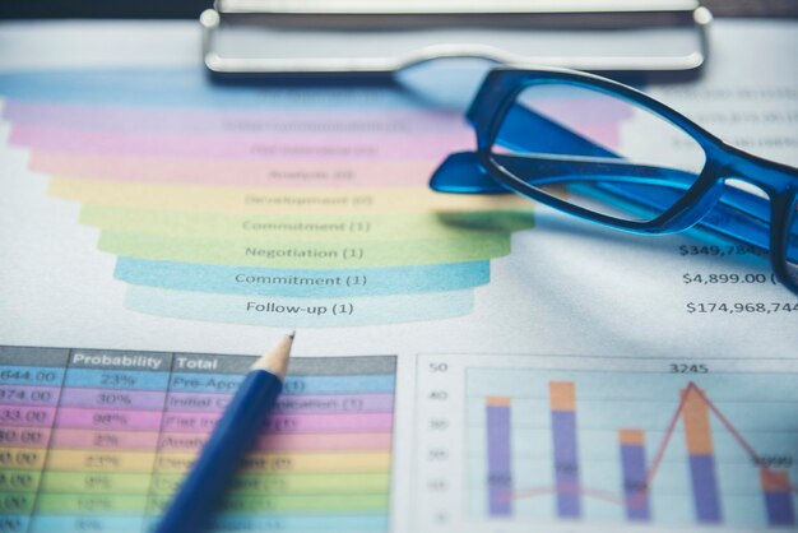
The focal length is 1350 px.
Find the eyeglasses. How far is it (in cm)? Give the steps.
Location: (621, 162)
Opposite edges: (468, 116), (797, 216)
Apparent span = √((797 - 468)² + (216 - 116)²) = 344 px
Actual span ≈ 8.4 cm
Depth = focal length × actual span / apparent span = 1350 × 8.4 / 344 = 33.0 cm
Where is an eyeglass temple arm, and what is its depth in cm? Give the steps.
Location: (567, 142)
Opposite edges: (450, 157), (769, 216)
Apparent span = √((769 - 450)² + (216 - 157)²) = 324 px
Actual span ≈ 8.0 cm
Depth = focal length × actual span / apparent span = 1350 × 8.0 / 324 = 33.3 cm
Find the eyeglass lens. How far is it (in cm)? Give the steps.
Location: (597, 152)
Opposite edges: (502, 124), (696, 177)
Apparent span = √((696 - 502)² + (177 - 124)²) = 201 px
Actual span ≈ 5.0 cm
Depth = focal length × actual span / apparent span = 1350 × 5.0 / 201 = 33.6 cm
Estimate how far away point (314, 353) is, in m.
0.302
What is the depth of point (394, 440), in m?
0.289
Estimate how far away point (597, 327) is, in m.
0.305
